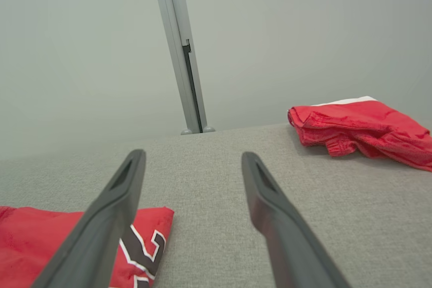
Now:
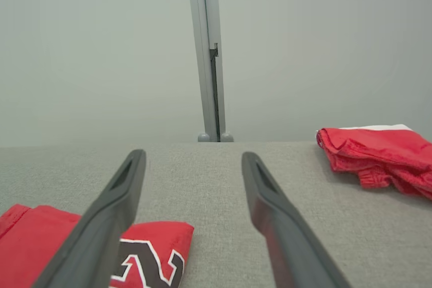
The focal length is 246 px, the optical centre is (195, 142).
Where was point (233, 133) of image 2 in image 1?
[214, 125]
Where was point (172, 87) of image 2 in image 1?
[150, 86]
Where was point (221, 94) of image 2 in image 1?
[198, 89]
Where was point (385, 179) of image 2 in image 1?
[350, 145]
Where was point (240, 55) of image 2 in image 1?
[212, 49]
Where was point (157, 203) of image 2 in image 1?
hidden
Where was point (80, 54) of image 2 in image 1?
[54, 63]
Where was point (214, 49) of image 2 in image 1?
[187, 45]
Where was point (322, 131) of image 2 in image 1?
[291, 110]
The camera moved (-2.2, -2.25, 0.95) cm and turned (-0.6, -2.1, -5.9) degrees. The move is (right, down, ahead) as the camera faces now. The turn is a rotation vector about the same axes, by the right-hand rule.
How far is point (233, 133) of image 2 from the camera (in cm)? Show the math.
Same point in image 1: (214, 125)
Lens distortion: small
Without the rotation = (214, 125) rotated by (0.6, 2.1, 5.9) degrees = (225, 125)
Parallax in x = 225 - 233 = -8 px, too small to triangulate
Estimated depth ≈ 76.2 cm
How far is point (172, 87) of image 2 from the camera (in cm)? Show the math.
Same point in image 1: (150, 86)
Lens distortion: small
Without the rotation = (150, 86) rotated by (0.6, 2.1, 5.9) degrees = (165, 80)
Parallax in x = 165 - 172 = -7 px, too small to triangulate
Estimated depth ≈ 72.6 cm
